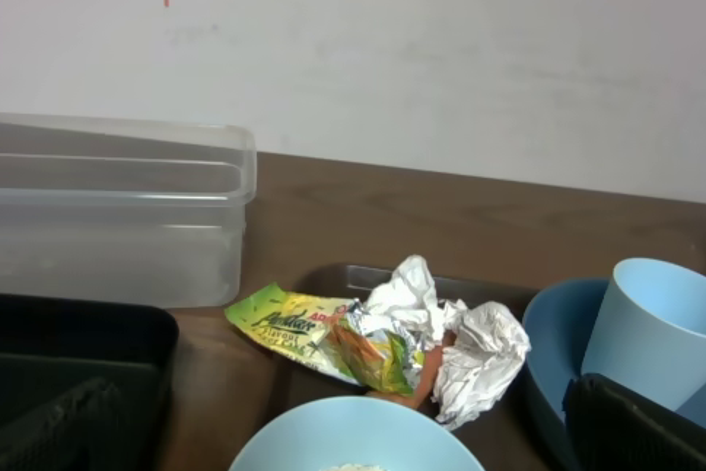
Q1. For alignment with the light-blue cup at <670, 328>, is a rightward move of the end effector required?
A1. Yes.

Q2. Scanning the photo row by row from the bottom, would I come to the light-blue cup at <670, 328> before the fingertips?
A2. No.

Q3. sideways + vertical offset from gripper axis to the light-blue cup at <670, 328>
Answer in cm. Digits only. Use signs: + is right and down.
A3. 18, 8

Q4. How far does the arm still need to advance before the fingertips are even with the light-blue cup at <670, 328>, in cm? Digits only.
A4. 13

